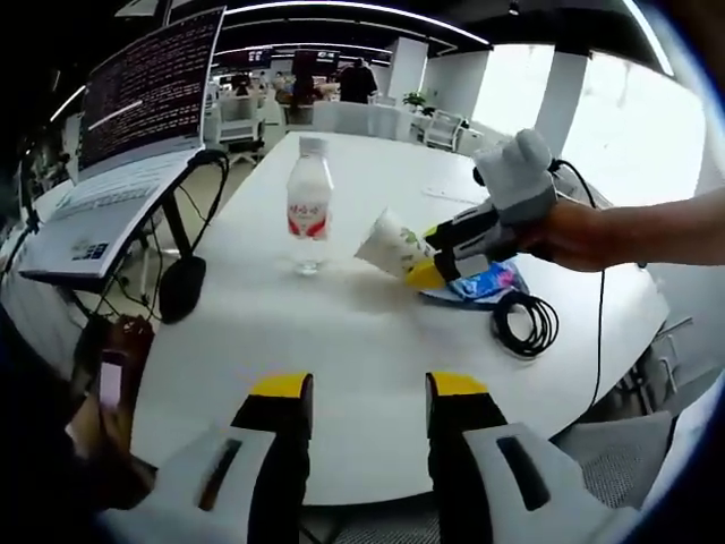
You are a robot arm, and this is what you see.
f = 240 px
1. Width across the cup, please. Use cm. Return JSON.
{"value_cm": 6.0}
2. Where along the depth axis is the black mouse at [179, 289], counting from the camera? Use cm. Return JSON.
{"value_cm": 22.8}
